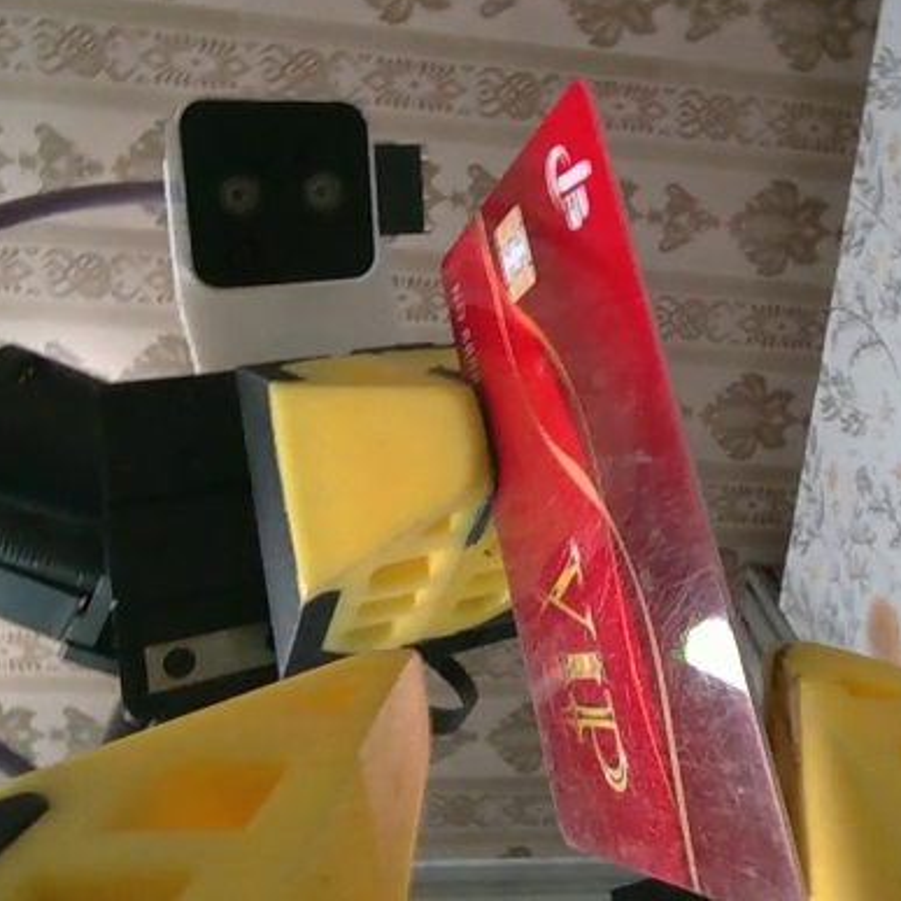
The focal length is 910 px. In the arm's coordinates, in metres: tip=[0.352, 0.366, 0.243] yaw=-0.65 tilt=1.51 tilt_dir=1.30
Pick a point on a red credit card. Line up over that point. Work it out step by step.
Red credit card: pixel (653, 739)
Spot straight below the gripper: (657, 690)
Gap right in the image ~ -0.007 m
Gap up in the image ~ -0.003 m
Image right, in the arm's axes = (cos(yaw), sin(yaw)) = (cos(-0.65), sin(-0.65)) = (0.796, -0.605)
Image up, in the arm's axes = (-sin(yaw), cos(yaw)) = (0.605, 0.796)
Move = gap right * image right + gap up * image up = -0.007 * (0.796, -0.605) + (-0.003) * (0.605, 0.796) = (-0.007, 0.002) m
Goal = tip + move = (0.352, 0.366) + (-0.007, 0.002) = (0.345, 0.368) m
Length of the move = sqrt((-0.007)**2 + 0.002**2) = 0.007 m
Lined up to begin with (within 0.02 m)? 0.007 < 0.02, so yes
